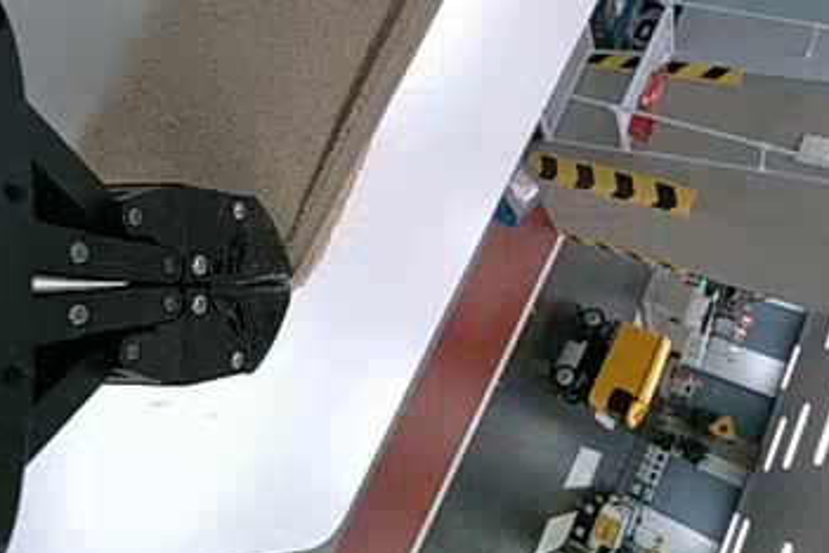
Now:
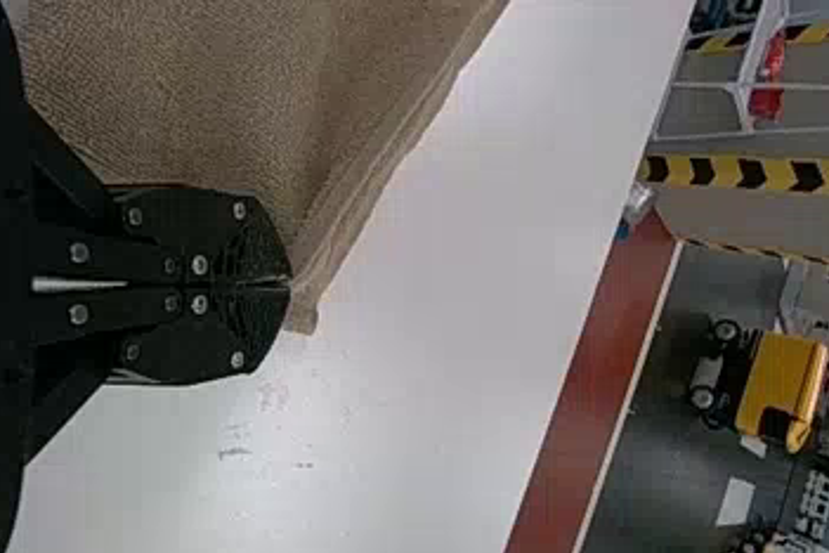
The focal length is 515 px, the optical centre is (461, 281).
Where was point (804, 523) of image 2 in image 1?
[638, 487]
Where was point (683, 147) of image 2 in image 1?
[572, 152]
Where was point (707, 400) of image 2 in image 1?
[568, 378]
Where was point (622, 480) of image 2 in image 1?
[485, 445]
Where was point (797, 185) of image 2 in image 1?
[657, 203]
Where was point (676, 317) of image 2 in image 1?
[552, 302]
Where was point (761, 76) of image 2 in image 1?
[642, 104]
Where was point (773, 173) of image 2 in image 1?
[640, 189]
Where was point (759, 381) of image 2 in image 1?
[612, 365]
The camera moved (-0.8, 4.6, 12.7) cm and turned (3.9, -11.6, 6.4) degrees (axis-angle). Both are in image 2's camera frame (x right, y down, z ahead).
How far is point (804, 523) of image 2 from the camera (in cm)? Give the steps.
Match in image 1: (638, 487)
Lens distortion: small
With the camera's turn undone = (638, 487) rotated by (-3.9, 11.6, -6.4) degrees = (801, 523)
Disparity in x = 801 − 804 = -3 px, too small to triangulate
Estimated depth ≈ 1070.0 cm
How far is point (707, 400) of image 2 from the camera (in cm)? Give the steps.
Match in image 1: (568, 378)
Lens distortion: small
With the camera's turn undone = (568, 378) rotated by (-3.9, 11.6, -6.4) degrees = (699, 403)
Disparity in x = 699 − 707 = -8 px, too small to triangulate
Estimated depth ≈ 364.9 cm
